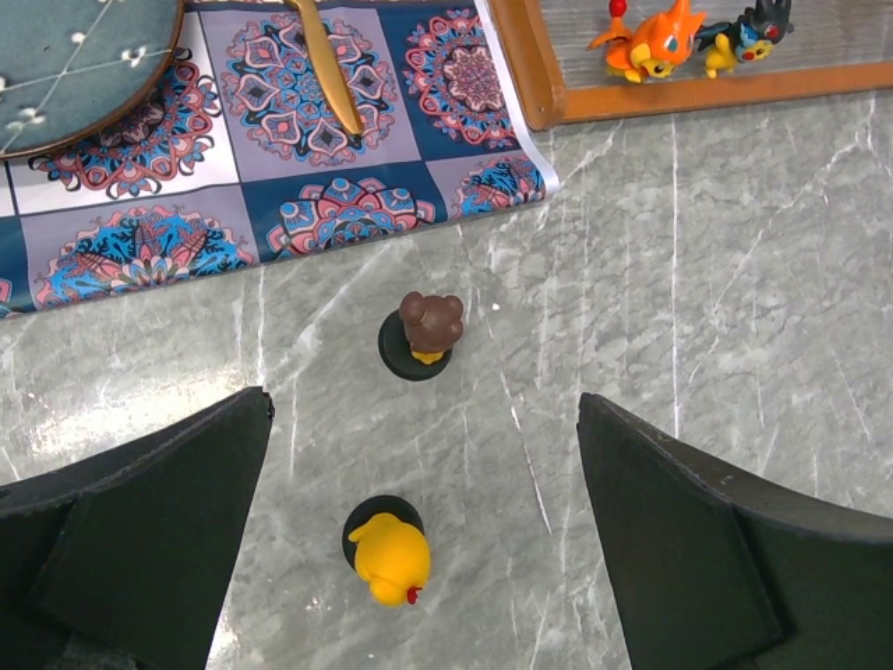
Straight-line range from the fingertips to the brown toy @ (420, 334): 0.145 m.
